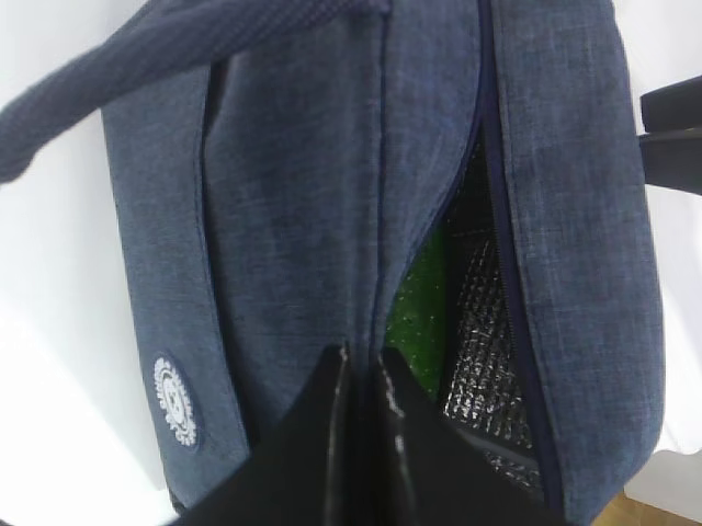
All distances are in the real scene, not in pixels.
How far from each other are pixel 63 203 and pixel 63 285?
3.4cm

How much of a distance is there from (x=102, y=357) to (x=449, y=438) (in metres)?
0.189

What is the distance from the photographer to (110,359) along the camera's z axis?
9.12 inches

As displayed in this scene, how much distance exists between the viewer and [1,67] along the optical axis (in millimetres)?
218

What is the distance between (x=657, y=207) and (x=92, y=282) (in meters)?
0.385

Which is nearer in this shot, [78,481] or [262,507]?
[262,507]

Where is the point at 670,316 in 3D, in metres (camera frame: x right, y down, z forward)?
(0.241, 0.054, 0.412)

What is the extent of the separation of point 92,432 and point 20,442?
0.026 meters

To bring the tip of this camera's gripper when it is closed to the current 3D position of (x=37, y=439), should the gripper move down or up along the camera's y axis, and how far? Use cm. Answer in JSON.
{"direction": "down", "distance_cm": 4.6}

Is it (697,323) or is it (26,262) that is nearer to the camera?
(26,262)

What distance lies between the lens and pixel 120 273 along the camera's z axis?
23.5 centimetres

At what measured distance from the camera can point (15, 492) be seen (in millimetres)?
213

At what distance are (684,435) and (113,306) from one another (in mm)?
410

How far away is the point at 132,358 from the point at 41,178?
0.276 feet

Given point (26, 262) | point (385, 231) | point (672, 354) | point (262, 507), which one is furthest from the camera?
point (672, 354)

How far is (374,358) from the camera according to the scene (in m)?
0.108

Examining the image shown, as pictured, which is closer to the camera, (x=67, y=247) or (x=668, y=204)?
(x=67, y=247)

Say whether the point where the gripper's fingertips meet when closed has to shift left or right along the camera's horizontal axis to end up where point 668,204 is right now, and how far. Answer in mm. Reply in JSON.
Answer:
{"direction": "right", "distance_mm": 239}

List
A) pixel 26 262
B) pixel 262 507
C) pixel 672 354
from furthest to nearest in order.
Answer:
pixel 672 354 > pixel 26 262 > pixel 262 507

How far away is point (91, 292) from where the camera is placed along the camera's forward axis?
22.9cm

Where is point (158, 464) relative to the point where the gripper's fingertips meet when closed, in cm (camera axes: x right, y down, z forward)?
(-8.7, 6.5, 11.9)

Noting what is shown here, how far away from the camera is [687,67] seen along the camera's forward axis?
0.419 metres

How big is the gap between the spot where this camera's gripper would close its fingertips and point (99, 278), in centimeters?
15.6

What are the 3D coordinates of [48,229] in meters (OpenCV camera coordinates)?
(-0.124, -0.006, 0.223)

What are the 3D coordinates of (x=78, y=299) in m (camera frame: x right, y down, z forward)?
(-0.114, 0.023, 0.227)

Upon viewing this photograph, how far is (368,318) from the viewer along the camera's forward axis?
0.357ft

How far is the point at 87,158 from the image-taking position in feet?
0.757
